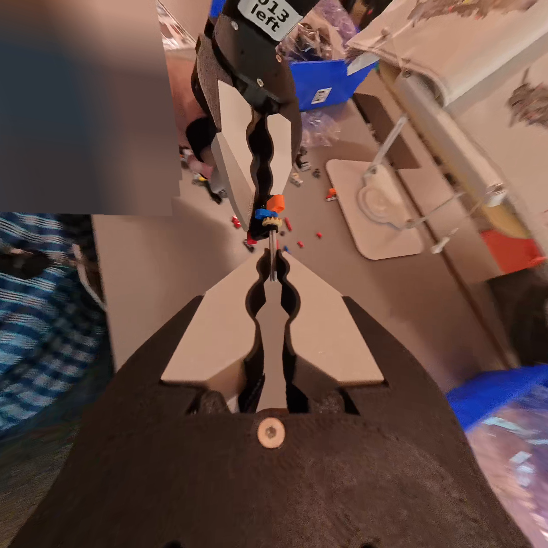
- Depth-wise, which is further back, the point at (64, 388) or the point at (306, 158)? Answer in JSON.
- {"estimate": "point at (306, 158)"}
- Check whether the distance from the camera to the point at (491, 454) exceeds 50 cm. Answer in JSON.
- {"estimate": false}
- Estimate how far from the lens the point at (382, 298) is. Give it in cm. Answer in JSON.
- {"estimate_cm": 38.4}
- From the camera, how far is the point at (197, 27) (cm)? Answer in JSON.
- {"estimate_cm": 49.0}
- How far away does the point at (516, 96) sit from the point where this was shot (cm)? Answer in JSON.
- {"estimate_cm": 26.8}
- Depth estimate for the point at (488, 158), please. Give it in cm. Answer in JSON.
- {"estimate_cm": 27.8}
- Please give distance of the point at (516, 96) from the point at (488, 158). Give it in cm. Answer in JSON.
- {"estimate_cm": 7.2}
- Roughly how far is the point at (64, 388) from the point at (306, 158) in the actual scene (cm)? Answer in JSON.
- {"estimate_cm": 52.9}
